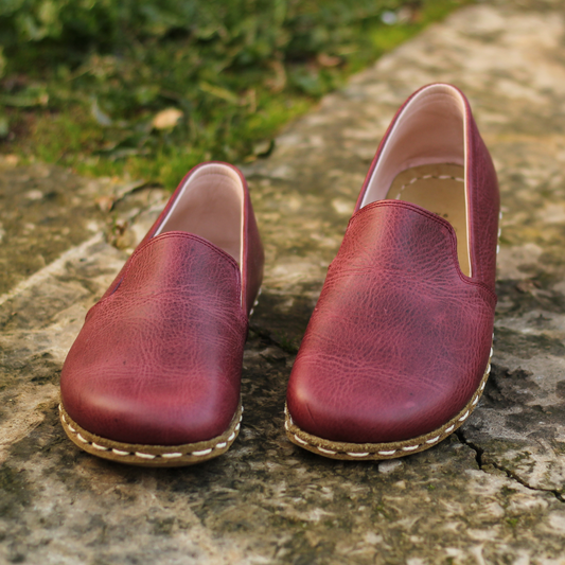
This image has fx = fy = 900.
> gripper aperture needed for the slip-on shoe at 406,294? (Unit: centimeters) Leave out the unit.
8.4
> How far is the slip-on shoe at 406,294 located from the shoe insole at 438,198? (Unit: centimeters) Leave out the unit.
14.7
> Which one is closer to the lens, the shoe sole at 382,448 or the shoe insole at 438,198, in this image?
shoe sole
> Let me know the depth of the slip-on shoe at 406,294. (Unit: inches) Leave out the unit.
17.3
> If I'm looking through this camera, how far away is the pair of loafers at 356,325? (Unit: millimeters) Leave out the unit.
433
